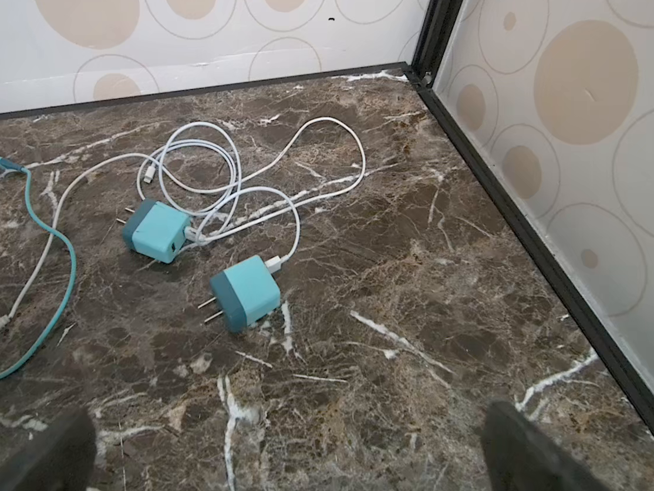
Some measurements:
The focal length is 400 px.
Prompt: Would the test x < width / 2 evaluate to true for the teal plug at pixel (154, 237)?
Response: yes

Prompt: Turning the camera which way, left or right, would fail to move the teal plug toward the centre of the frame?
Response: right

